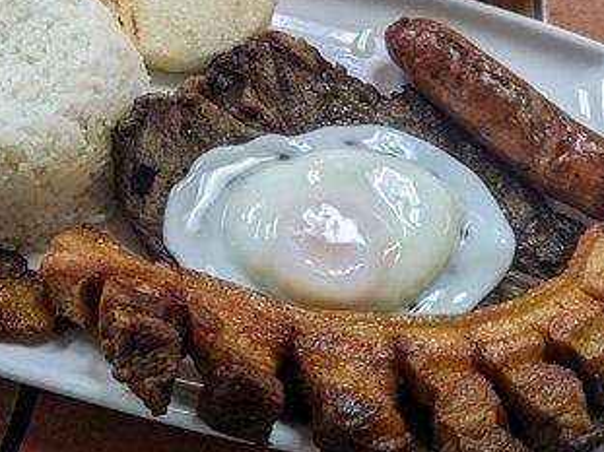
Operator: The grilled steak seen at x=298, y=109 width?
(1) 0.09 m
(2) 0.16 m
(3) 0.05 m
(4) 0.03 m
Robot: 1
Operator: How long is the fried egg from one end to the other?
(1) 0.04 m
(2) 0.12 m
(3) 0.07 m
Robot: 2
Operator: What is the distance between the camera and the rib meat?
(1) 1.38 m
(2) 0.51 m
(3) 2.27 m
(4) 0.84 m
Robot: 2
